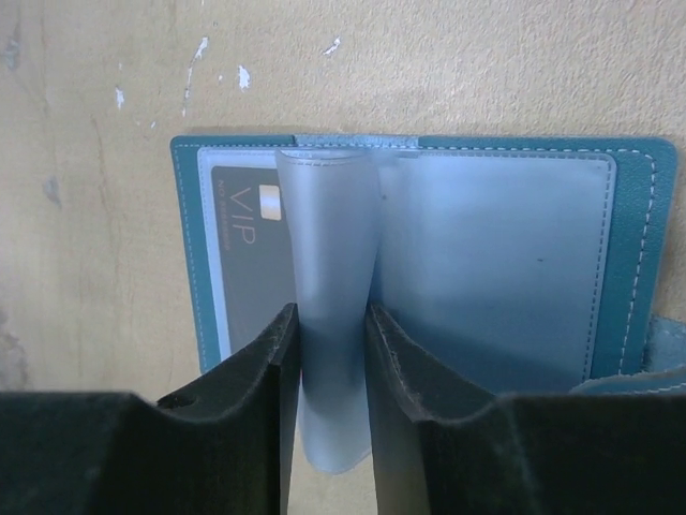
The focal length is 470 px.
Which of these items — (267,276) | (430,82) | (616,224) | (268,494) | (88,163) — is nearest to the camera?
(268,494)

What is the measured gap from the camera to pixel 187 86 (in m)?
0.173

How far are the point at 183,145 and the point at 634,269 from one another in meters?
0.148

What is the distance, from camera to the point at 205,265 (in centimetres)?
18.2

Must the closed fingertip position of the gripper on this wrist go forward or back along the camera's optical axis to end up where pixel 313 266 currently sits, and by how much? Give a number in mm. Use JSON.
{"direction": "back", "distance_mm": 23}

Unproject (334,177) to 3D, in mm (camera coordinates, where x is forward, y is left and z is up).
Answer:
(118, 2, 20)

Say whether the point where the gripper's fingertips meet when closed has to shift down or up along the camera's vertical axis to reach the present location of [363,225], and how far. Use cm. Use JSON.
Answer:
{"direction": "up", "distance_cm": 2.6}

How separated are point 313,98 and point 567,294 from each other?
9.3 cm

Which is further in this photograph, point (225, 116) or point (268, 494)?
point (225, 116)

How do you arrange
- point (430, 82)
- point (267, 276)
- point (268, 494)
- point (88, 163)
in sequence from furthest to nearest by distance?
1. point (88, 163)
2. point (267, 276)
3. point (430, 82)
4. point (268, 494)

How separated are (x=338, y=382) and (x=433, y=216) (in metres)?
0.056

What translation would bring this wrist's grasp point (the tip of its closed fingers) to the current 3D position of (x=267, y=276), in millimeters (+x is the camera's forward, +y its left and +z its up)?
(15, 23, 11)

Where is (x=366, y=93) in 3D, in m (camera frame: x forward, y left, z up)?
(0.136, -0.007, 0.048)

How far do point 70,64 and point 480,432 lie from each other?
0.237 meters

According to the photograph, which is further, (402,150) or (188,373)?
(188,373)

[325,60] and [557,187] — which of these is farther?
[325,60]

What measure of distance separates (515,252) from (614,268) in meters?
0.022

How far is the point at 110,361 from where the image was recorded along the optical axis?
26.1cm

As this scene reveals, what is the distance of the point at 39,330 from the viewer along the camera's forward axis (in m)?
0.302

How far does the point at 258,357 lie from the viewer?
96 millimetres

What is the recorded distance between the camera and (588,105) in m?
0.108

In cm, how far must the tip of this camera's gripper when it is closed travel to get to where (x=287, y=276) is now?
2.1

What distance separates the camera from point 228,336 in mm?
186

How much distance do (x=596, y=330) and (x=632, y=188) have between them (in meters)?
0.035

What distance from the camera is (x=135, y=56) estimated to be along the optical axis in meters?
0.184

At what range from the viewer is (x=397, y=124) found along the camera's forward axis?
0.439ft

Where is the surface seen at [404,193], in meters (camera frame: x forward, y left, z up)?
(0.129, -0.017, 0.018)
